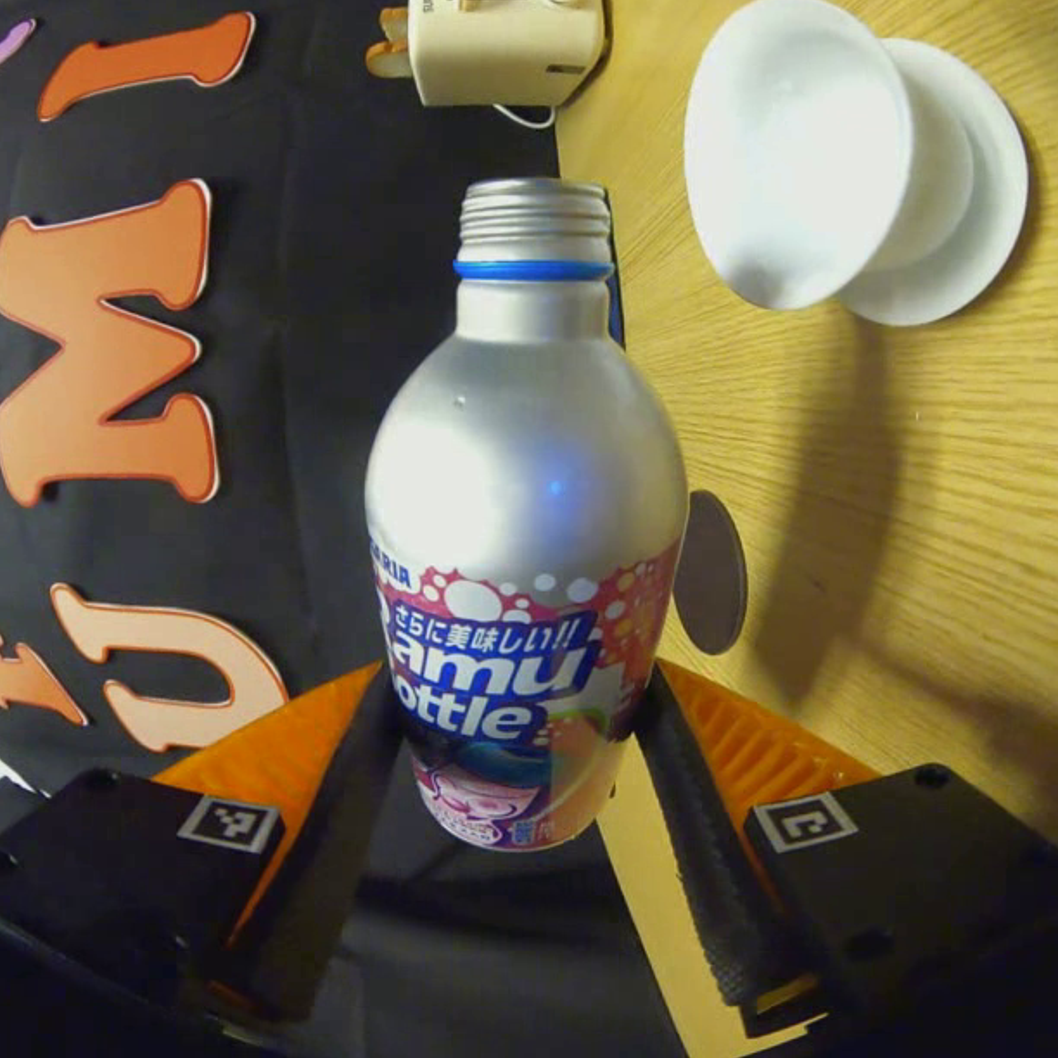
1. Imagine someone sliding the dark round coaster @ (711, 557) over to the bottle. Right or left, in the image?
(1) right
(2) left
2
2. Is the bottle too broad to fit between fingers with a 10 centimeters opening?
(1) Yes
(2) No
2
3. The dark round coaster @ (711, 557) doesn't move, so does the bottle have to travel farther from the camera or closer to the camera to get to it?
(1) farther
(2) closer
1
